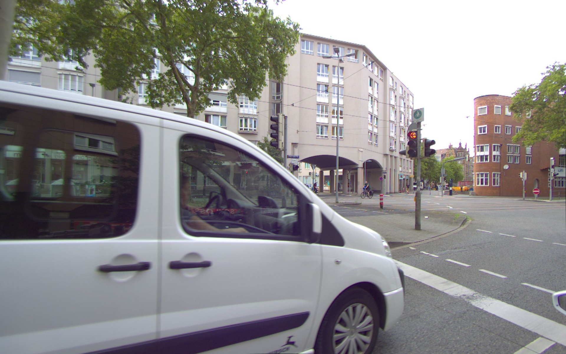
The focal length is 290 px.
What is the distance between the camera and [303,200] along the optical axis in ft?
6.64

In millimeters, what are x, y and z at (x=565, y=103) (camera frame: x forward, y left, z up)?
(34800, -33571, 8763)

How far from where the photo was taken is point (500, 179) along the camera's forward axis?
52875 mm

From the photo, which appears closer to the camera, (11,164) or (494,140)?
(11,164)

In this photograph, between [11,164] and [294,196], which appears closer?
[11,164]

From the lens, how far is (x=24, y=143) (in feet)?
4.35

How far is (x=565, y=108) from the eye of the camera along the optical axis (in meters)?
34.2

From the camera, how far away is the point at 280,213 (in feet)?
8.47

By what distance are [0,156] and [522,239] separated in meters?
9.64

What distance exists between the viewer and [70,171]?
1437 millimetres

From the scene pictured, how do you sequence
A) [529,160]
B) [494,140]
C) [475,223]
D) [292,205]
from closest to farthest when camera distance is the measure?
[292,205]
[475,223]
[494,140]
[529,160]

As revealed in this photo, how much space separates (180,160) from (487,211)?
53.3ft

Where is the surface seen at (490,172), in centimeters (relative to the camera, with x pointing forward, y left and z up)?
(5230, -3693, 120)

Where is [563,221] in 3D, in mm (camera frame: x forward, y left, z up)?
(11085, -10628, -1551)

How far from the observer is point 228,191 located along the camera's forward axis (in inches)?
136

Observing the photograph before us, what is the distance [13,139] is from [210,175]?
2064mm

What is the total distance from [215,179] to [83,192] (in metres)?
1.83

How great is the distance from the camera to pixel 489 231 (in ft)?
28.6

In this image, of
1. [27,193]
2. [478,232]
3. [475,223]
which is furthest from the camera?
[475,223]

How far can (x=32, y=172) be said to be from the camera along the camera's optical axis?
129 cm

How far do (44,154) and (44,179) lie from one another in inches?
4.6

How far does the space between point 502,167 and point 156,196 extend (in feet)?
216

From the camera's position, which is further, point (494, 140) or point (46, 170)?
point (494, 140)
